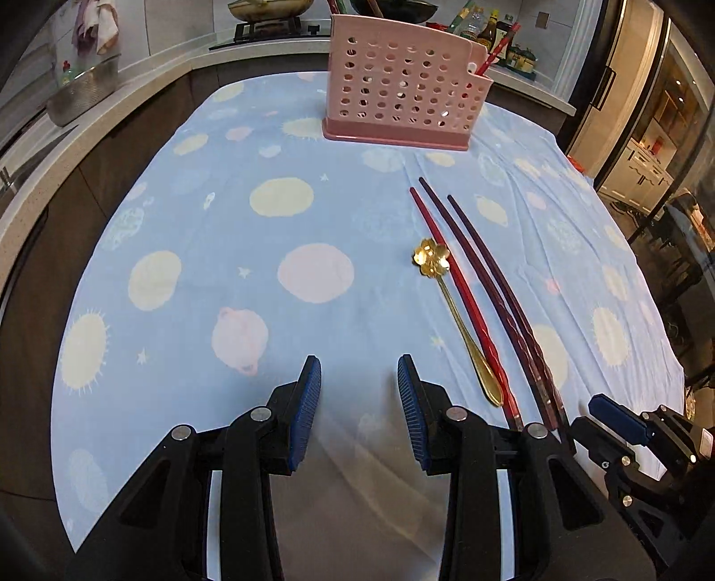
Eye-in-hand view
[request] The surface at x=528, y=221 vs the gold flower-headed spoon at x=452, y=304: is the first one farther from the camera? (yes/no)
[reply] Yes.
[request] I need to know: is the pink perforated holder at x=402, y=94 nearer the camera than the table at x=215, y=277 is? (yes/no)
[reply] No.
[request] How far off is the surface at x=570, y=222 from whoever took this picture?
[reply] Somewhere near 25.5 cm.
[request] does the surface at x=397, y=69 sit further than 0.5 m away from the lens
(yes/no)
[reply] No.
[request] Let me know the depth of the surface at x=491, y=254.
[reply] 20.4 cm, roughly.
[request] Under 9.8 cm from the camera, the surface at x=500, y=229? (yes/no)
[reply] No.
